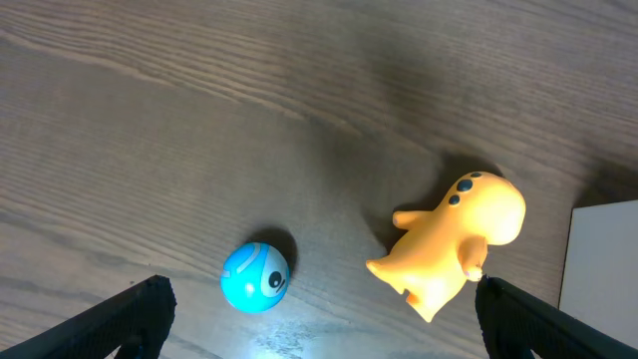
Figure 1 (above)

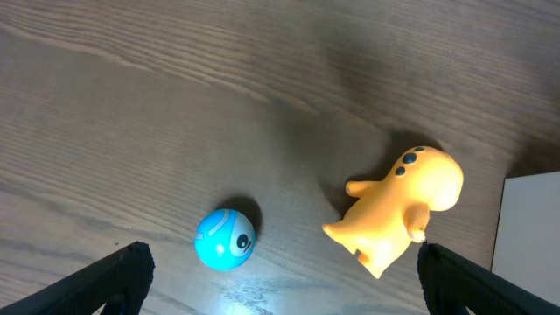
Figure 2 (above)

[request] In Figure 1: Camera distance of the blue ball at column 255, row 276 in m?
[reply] The camera is 0.26 m from the blue ball at column 255, row 276.
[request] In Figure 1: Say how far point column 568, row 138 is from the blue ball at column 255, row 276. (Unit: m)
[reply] I'd say 0.34 m.
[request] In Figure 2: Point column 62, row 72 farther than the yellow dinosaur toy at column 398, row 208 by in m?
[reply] About 0.11 m.
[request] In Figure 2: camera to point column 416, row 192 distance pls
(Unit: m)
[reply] The camera is 0.26 m from point column 416, row 192.
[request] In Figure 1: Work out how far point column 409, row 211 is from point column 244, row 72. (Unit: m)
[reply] Roughly 0.23 m.
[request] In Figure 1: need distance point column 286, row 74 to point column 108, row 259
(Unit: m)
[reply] ~0.27 m
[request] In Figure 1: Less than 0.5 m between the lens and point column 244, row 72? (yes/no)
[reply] Yes.
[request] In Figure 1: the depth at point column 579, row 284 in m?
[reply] Close to 0.28 m.
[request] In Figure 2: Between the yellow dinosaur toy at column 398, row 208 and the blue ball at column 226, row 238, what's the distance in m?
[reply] 0.16 m or so.
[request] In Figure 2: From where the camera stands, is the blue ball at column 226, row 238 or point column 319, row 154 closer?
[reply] the blue ball at column 226, row 238
